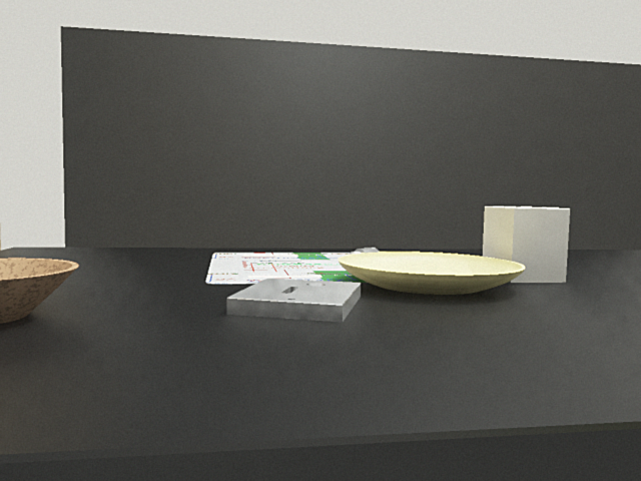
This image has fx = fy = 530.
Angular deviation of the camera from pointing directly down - 85°
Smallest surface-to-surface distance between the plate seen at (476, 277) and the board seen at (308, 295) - 1.4 centimeters
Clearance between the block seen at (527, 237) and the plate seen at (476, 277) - 0.5 centimeters
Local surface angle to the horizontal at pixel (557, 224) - 90°
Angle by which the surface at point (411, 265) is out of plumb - 61°
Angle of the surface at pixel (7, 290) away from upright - 43°
